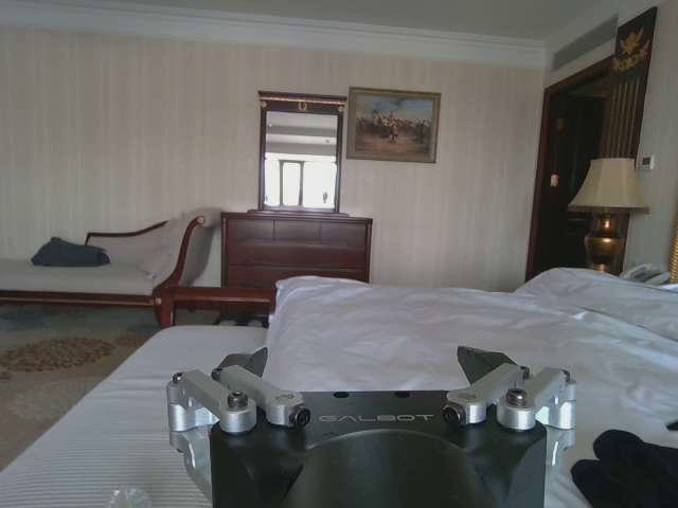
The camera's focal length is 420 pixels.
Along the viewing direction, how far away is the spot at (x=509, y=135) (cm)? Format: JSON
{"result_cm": 376}

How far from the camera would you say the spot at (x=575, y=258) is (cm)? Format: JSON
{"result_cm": 369}

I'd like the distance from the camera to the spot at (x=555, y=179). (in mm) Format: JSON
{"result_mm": 3699}

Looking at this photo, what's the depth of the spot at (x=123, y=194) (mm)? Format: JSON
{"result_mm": 3526}

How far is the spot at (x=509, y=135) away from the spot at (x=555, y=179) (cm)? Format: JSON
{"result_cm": 57}

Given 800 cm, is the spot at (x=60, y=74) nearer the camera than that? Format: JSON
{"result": true}

